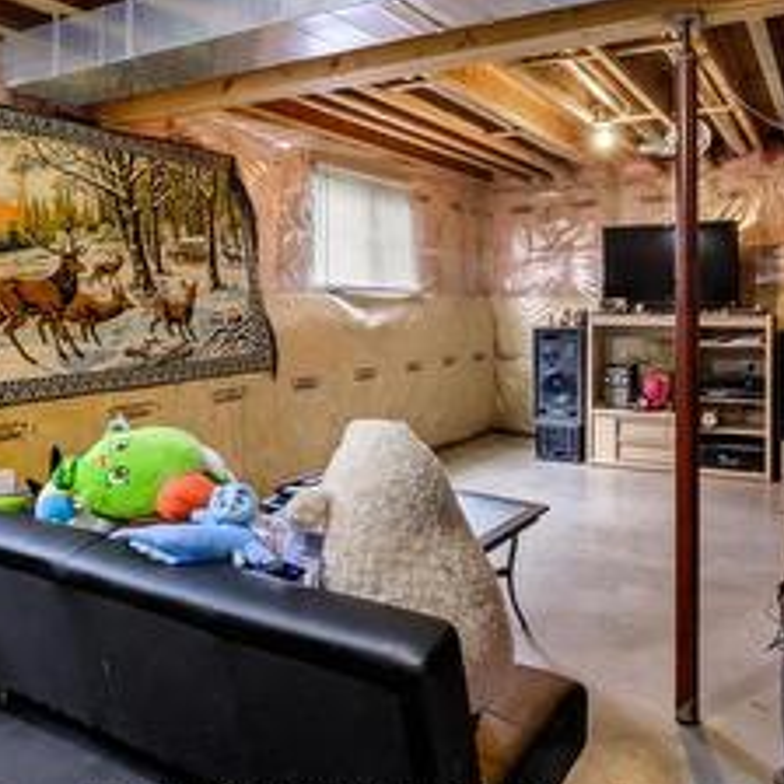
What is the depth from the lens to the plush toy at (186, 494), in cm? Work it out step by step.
Opposite edges: (158, 518), (210, 477)
Actual size across the view ≈ 15.8 cm
Size in pixels = √((210 − 158)² + (518 − 477)²) = 66 px
Focal length ≈ 720 px
Depth = focal length × actual size ÷ size in pixels = 720 × 15.8 ÷ 66 = 172.4 cm
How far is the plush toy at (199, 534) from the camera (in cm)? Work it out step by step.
Opposite edges: (117, 540), (254, 493)
Actual size across the view ≈ 28.3 cm
Size in pixels = √((254 − 117)² + (540 − 493)²) = 145 px
Depth = focal length × actual size ÷ size in pixels = 720 × 28.3 ÷ 145 = 140.5 cm
